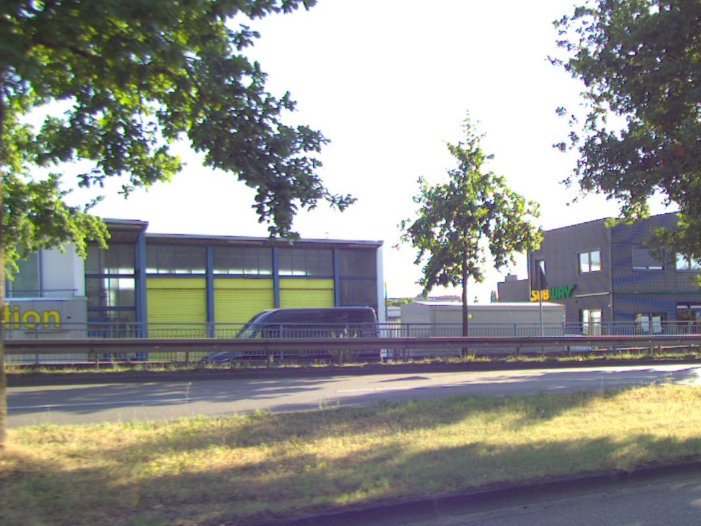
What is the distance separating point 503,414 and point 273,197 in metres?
4.76

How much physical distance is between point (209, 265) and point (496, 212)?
1578 cm

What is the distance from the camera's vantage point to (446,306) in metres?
24.3

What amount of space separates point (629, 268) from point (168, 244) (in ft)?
78.7

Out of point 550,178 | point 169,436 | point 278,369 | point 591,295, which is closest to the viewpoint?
point 169,436

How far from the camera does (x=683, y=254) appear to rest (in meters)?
10.5

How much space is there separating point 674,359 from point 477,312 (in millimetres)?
6874

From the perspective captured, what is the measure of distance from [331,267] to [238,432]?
26.7 m

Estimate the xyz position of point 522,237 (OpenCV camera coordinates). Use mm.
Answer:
(5315, -739, 20925)

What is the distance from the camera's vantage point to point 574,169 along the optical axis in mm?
12203

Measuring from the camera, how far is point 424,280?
838 inches

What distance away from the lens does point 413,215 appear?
21.3 m

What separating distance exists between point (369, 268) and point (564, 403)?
25560 millimetres

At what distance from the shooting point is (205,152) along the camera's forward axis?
7290 millimetres

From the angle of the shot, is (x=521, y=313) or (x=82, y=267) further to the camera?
(x=82, y=267)

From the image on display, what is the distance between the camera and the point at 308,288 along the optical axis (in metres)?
34.1

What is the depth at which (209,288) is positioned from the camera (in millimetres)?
31967

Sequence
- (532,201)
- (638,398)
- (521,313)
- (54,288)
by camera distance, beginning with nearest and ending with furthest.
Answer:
(638,398)
(532,201)
(521,313)
(54,288)

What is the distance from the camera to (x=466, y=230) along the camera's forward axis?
21.9m

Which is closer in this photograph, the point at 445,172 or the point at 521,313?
the point at 445,172

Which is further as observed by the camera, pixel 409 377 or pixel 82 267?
pixel 82 267

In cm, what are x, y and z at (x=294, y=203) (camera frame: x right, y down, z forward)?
(-52, -55, 671)

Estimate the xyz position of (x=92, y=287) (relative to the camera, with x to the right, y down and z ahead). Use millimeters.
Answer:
(-10952, 1045, 30180)
